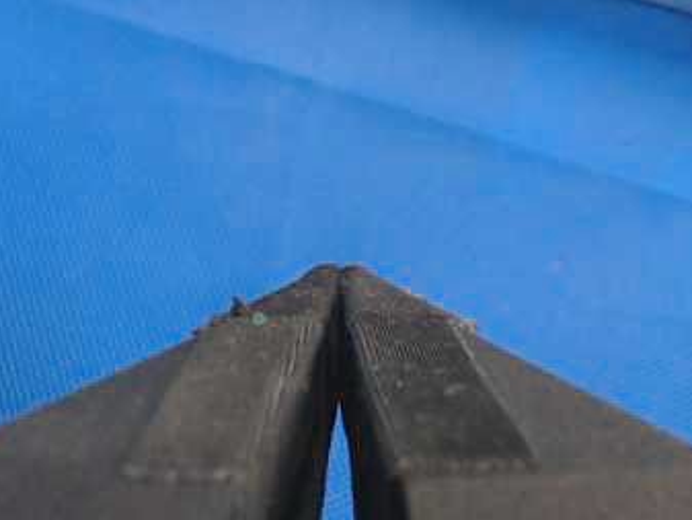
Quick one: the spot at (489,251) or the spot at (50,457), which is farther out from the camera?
spot at (489,251)
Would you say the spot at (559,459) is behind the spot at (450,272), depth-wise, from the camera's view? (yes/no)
No.
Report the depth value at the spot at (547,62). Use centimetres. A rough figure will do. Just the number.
31
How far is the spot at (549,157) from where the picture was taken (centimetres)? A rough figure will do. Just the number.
29
